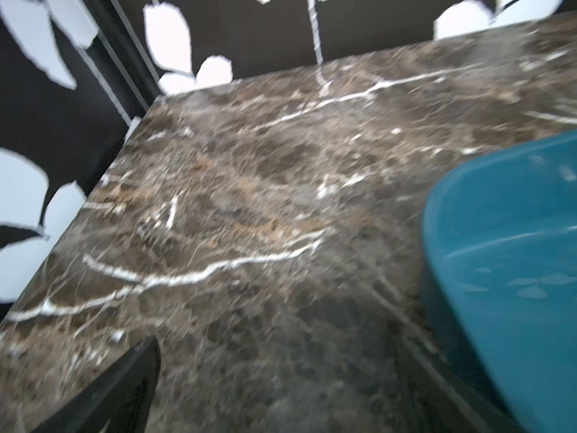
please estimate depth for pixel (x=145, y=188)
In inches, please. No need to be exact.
10 inches
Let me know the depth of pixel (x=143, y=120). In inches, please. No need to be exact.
14 inches
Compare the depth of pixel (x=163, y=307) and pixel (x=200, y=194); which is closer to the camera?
Pixel (x=163, y=307)
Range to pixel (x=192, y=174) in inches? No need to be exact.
10 inches
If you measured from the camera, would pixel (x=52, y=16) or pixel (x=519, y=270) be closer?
Pixel (x=519, y=270)
